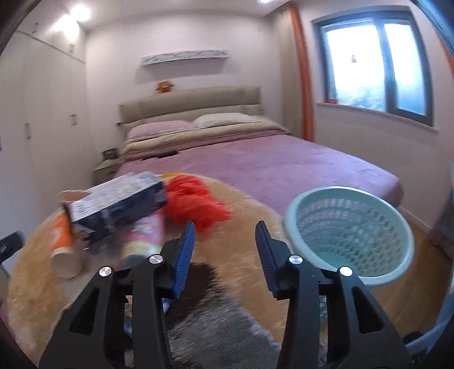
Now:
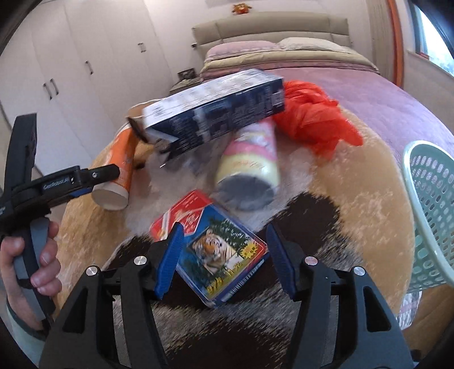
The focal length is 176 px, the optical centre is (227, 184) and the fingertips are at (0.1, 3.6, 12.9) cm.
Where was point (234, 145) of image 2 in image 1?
[130, 235]
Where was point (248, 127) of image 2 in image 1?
[140, 220]
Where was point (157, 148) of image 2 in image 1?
[82, 236]
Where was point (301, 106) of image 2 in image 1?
[181, 198]
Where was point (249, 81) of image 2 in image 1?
[140, 185]
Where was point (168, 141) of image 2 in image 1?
[88, 232]
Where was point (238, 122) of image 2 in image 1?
[132, 218]
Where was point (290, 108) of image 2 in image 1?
[173, 200]
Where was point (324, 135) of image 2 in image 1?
[198, 217]
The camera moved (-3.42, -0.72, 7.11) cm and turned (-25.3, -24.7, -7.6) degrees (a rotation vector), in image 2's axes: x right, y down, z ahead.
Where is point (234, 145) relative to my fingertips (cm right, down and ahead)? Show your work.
Same point in image 1: (130, 235)
Lens distortion: too large to triangulate
Estimated depth ≈ 15.2 cm
Right of the camera = (x - centre x) × depth / focal length = (234 - 227) × 15.2 / 176 = 0.6 cm
Down from the camera = (y - centre y) × depth / focal length = (145 - 184) × 15.2 / 176 = -3.4 cm
From the fingertips = (right, down, depth) - fingertips = (0.6, -3.4, 15.2) - (0.1, 3.6, 12.9) = (0.5, -7.0, 2.3) cm
Would the fingertips close on that exact spot? no
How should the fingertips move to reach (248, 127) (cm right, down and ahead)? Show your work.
Same point in image 1: (140, 220)
Lens distortion: too large to triangulate
Estimated depth ≈ 16.3 cm
Right of the camera ≈ 2.1 cm
Down from the camera ≈ -5.5 cm
From the fingertips = (right, down, depth) - fingertips = (2.1, -5.5, 16.3) - (0.1, 3.6, 12.9) = (2.0, -9.1, 3.4) cm
Would the fingertips close on that exact spot? no
